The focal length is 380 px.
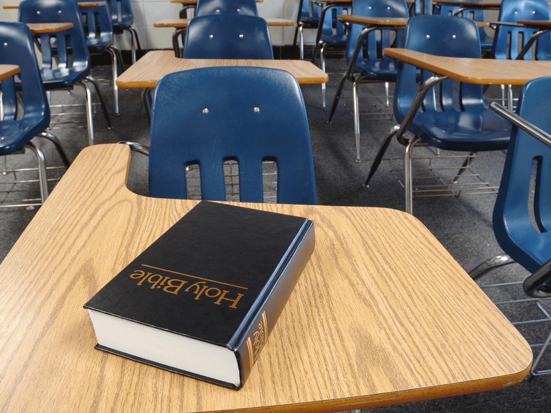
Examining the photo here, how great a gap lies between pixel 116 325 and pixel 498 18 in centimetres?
394

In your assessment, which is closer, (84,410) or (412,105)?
(84,410)

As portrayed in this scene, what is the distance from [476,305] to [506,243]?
2.52 feet

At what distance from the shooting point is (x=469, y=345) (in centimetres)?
40

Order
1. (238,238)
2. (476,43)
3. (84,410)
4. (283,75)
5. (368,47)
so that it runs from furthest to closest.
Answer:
1. (368,47)
2. (476,43)
3. (283,75)
4. (238,238)
5. (84,410)

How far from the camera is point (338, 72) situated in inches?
187

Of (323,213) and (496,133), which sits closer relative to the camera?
(323,213)

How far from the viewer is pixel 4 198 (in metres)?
2.16

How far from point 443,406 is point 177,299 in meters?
1.10

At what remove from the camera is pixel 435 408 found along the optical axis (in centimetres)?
114

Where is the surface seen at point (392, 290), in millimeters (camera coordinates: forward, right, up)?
(479, 148, -106)

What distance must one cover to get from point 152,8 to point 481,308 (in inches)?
228

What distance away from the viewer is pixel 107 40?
3.53 metres

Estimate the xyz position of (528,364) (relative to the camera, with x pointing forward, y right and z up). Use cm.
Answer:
(38, 26, -16)

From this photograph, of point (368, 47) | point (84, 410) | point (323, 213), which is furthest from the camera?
point (368, 47)

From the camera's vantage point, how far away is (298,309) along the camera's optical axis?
450 mm

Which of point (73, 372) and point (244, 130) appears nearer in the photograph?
point (73, 372)

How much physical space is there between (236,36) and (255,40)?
0.32 feet

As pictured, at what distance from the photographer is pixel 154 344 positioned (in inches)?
14.2

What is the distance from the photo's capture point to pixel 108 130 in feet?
10.2

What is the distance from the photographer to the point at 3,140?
1634mm

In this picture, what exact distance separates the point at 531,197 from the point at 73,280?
8.01 ft

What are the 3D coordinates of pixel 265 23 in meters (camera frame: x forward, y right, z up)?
(1.94, -0.05, 0.94)
